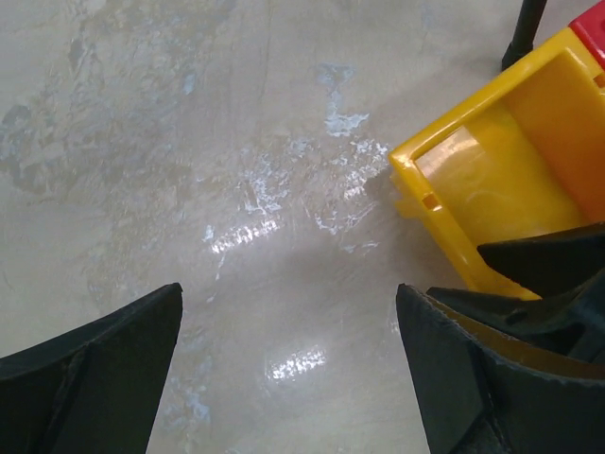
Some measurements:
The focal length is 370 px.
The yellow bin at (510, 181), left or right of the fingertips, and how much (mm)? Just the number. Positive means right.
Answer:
159
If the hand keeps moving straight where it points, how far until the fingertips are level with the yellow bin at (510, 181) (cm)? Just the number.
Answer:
13
